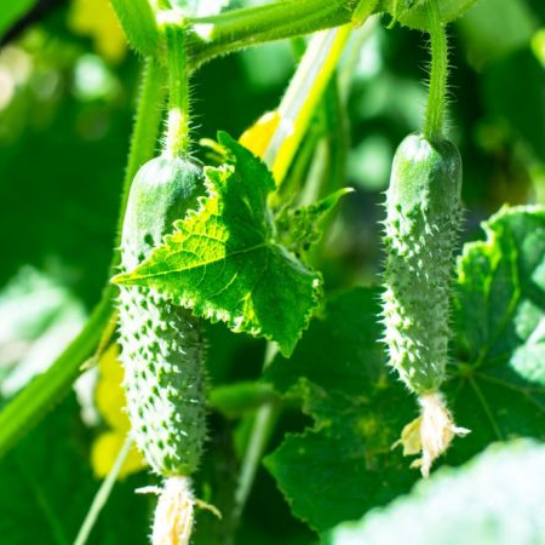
how far between the young cucumber fruit at column 422, row 282 and point column 231, row 221
In centimetres, please. Digits only.
5.6

Tell me the distance between point column 40, row 402 and point column 276, row 368. In centimetres, please. Digits only.
7.8

Who's closer to the camera, point column 231, row 221 or point column 40, row 402?
point column 231, row 221

